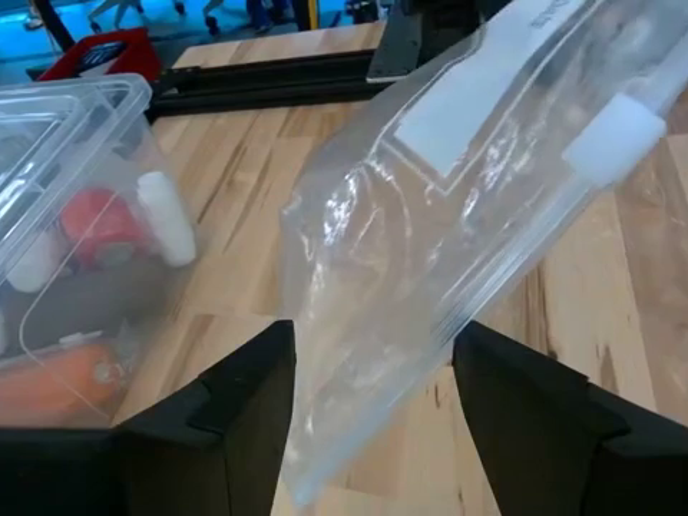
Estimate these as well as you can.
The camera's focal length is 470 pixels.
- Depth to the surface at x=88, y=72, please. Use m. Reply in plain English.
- Its depth is about 2.06 meters.
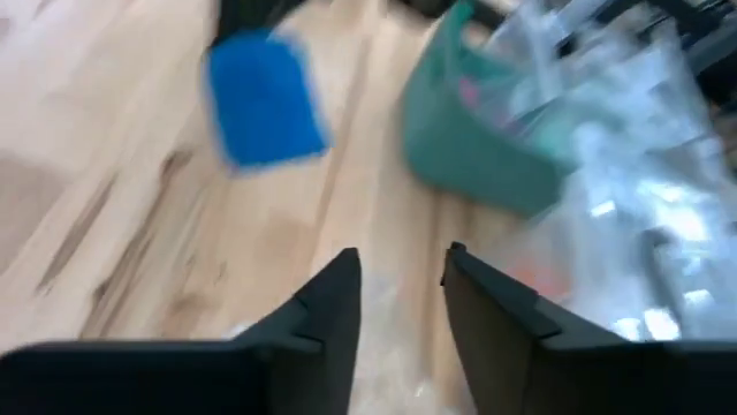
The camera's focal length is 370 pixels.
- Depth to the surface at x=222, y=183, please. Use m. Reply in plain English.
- Its depth is about 0.31 meters.
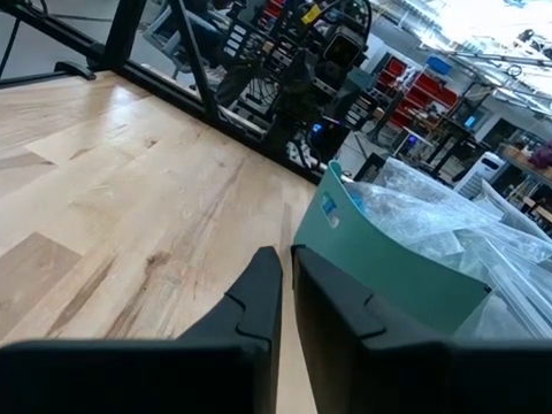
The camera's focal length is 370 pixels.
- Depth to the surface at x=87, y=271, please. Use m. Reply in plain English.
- Its depth is about 0.29 meters.
